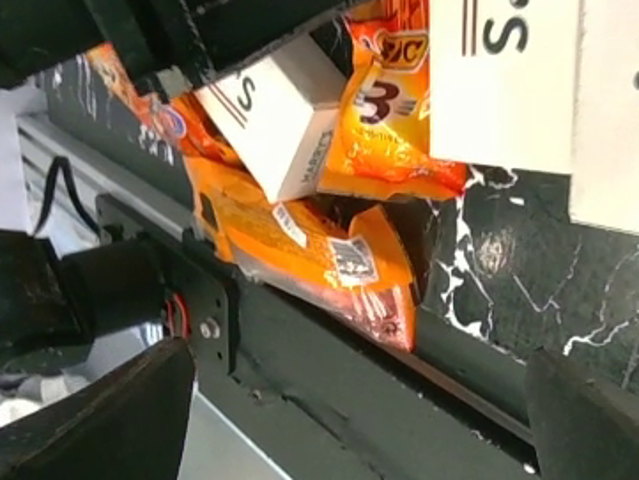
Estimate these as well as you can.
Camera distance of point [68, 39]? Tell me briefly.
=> Depth: 22.6 centimetres.
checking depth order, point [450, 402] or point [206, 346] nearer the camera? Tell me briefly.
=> Closer: point [450, 402]
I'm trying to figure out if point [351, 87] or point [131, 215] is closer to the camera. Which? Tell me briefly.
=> Point [351, 87] is closer to the camera.
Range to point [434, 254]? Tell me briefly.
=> Roughly 29.7 centimetres from the viewpoint.
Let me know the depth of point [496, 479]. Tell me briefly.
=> Its depth is about 29.3 centimetres.
